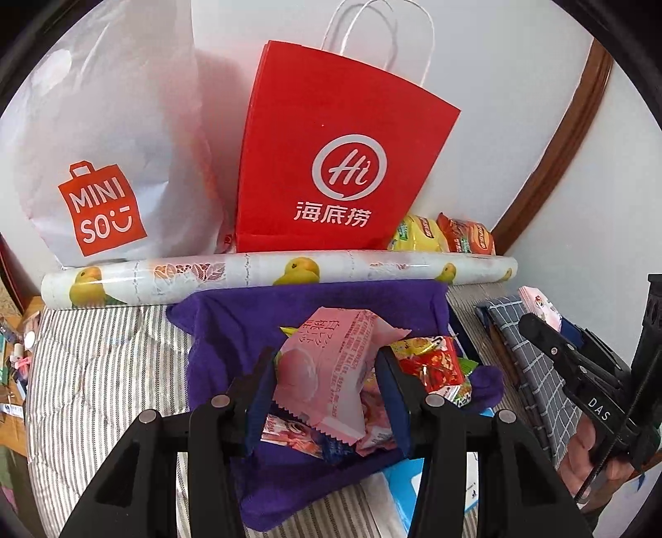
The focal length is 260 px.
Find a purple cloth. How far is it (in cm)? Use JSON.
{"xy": [231, 324], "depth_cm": 24.8}
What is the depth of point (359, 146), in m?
0.232
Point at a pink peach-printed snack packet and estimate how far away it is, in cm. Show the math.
Pixel: (325, 361)
Endpoints: (283, 345), (365, 380)
Span in the image = √((365 - 283)² + (380 - 345)²) = 89 px
True span ≈ 3.8 cm
Depth = focal length · true span / span in the image = 260 · 3.8 / 89 = 11.1 cm
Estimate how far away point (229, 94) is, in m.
0.227
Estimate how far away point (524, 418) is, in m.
0.282
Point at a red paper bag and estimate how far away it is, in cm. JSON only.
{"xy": [343, 140], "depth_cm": 22.3}
